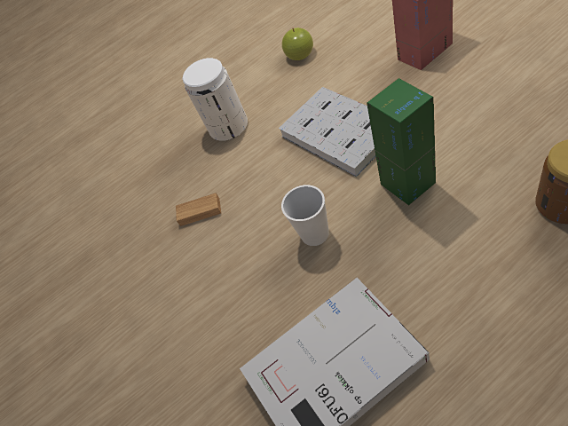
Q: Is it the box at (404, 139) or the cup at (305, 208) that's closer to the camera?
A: The box sits closer.
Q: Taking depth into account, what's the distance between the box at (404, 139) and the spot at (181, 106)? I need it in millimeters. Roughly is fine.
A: Just about 610 millimetres.
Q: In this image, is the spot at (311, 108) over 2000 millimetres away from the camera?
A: No
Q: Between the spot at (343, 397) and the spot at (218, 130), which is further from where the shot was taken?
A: The spot at (218, 130), by depth.
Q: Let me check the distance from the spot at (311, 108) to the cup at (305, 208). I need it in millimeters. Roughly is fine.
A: 256 millimetres or so.
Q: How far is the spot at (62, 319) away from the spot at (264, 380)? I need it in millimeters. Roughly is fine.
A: approx 414 millimetres
